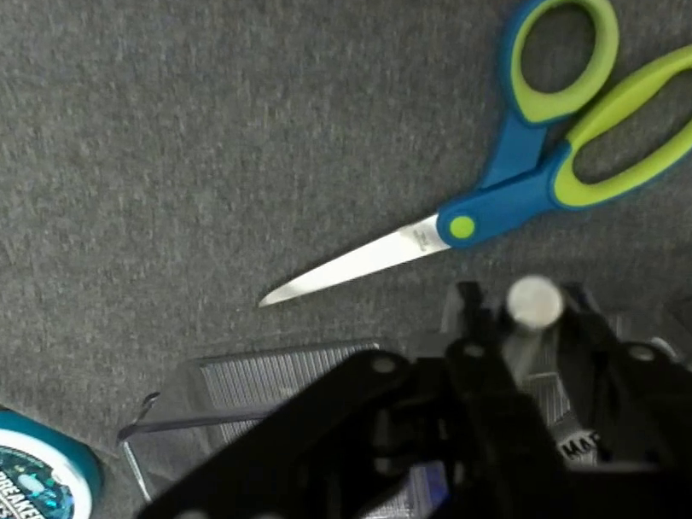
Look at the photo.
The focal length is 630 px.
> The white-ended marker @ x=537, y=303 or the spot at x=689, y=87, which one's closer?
the white-ended marker @ x=537, y=303
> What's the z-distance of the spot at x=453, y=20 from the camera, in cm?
22.4 centimeters
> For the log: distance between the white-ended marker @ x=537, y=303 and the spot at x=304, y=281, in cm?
13.6 centimeters
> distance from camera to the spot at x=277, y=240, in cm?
26.8 centimeters
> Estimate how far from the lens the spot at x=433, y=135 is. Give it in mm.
243 millimeters
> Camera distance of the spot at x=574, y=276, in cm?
26.6 centimeters
